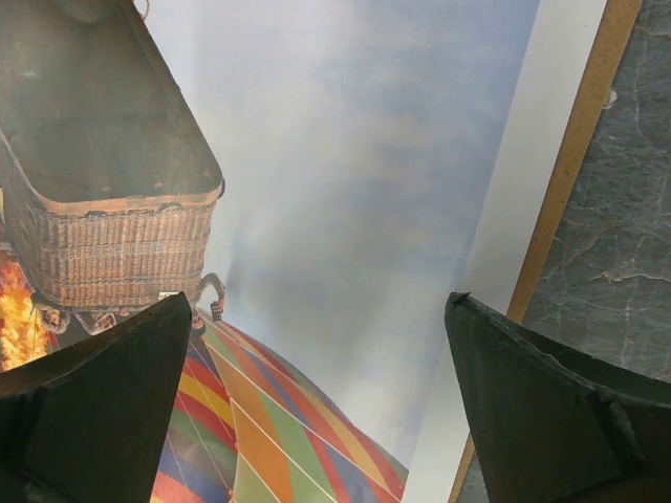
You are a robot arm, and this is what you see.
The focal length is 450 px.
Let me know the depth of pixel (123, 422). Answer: About 3.8 in.
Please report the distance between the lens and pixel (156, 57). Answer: About 6.2 in.
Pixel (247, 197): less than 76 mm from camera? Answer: Nope.
